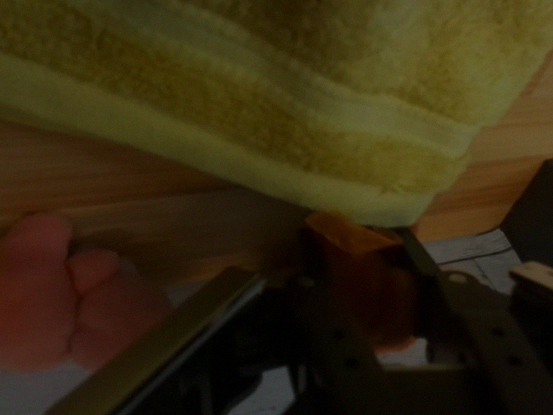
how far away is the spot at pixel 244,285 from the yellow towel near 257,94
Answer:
around 0.048 m
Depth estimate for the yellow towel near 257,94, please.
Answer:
around 0.110 m
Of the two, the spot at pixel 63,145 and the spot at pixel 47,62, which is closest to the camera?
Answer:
the spot at pixel 47,62
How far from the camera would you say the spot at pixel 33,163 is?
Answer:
around 0.129 m
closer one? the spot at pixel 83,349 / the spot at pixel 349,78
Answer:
the spot at pixel 349,78
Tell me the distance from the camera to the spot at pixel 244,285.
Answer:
around 0.121 m
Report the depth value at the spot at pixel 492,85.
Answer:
around 0.122 m
